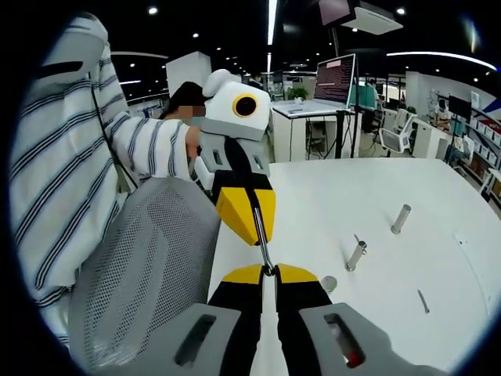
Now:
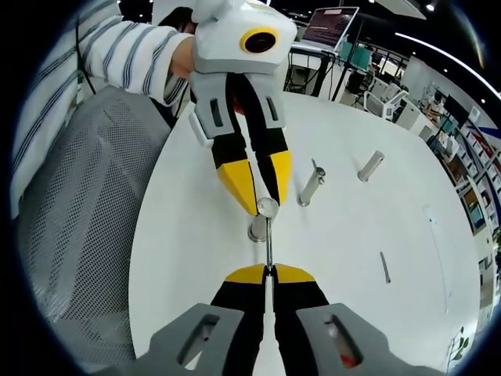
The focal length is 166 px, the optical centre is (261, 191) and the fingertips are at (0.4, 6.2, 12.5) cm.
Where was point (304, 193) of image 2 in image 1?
[351, 261]
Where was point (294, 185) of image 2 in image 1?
[342, 255]
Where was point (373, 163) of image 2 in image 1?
[402, 216]
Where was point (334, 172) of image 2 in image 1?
[372, 236]
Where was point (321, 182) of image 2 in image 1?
[364, 252]
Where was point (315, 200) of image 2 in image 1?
[359, 264]
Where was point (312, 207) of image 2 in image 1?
[358, 271]
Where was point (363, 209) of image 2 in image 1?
[399, 259]
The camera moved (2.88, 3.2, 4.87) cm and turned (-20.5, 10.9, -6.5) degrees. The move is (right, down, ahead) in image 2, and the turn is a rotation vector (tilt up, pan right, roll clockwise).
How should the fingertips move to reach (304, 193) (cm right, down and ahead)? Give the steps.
Match in image 1: (351, 261)
Lens distortion: too large to triangulate
Estimated depth ≈ 21.0 cm
Right of the camera ≈ 5.7 cm
Down from the camera ≈ 0.2 cm
Offset = (right, down, depth) - fingertips = (5.7, 0.2, 21.0) - (0.4, 6.2, 12.5) = (5.3, -6.0, 8.5) cm
Between the fingers? no
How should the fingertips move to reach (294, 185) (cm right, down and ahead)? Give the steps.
Match in image 1: (342, 255)
Lens distortion: too large to triangulate
Estimated depth ≈ 24.5 cm
Right of the camera ≈ 5.0 cm
Down from the camera ≈ -1.0 cm
Offset = (right, down, depth) - fingertips = (5.0, -1.0, 24.5) - (0.4, 6.2, 12.5) = (4.6, -7.2, 12.0) cm
Between the fingers? no
